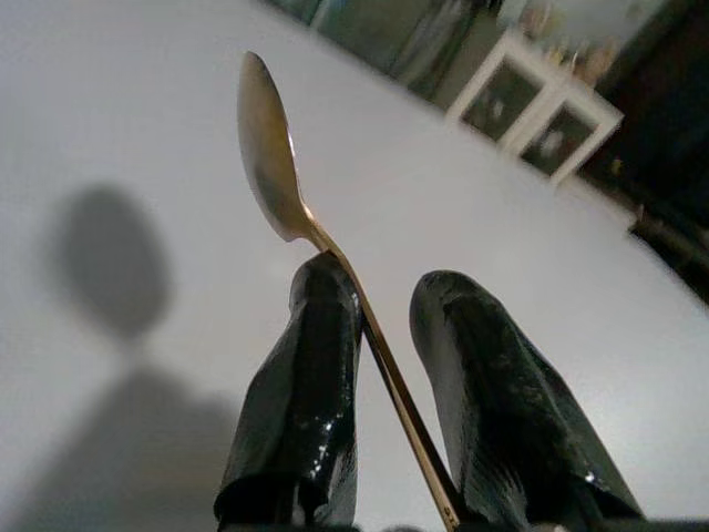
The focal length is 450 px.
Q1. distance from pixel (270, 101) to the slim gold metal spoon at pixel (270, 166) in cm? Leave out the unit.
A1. 1.6

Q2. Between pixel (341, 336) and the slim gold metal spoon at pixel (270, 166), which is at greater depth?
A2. slim gold metal spoon at pixel (270, 166)

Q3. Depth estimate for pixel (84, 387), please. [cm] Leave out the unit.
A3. 10.4

